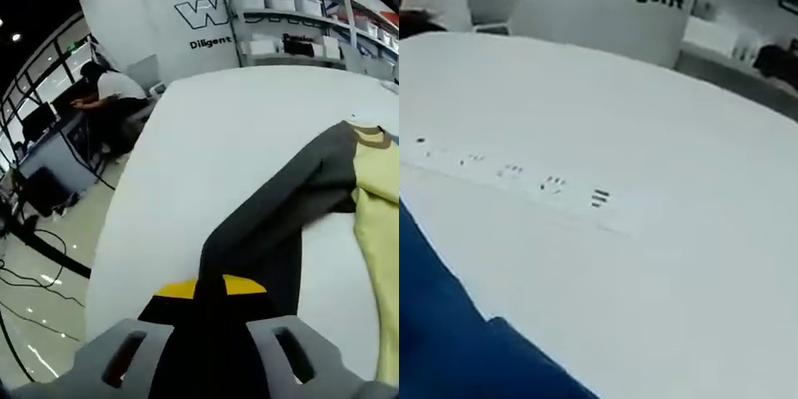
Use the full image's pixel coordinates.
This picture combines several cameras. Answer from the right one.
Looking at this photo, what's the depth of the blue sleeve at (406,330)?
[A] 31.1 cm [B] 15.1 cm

B

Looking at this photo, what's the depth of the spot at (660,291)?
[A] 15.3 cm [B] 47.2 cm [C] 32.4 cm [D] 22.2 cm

D

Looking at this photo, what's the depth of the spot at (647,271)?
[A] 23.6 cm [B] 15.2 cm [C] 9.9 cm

A

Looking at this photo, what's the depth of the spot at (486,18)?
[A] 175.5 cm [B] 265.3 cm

A

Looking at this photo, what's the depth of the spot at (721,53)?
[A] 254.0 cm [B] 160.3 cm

B

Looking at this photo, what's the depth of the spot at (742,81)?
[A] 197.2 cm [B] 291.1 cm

A

